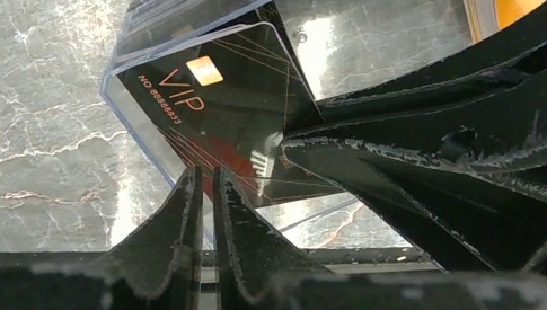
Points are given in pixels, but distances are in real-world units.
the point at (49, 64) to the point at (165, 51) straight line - 8.5 centimetres.
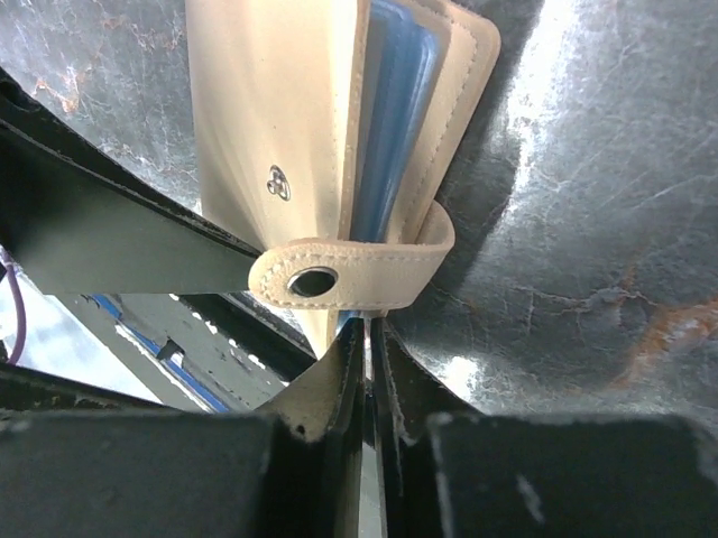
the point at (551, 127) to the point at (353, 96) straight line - 4.1 centimetres.
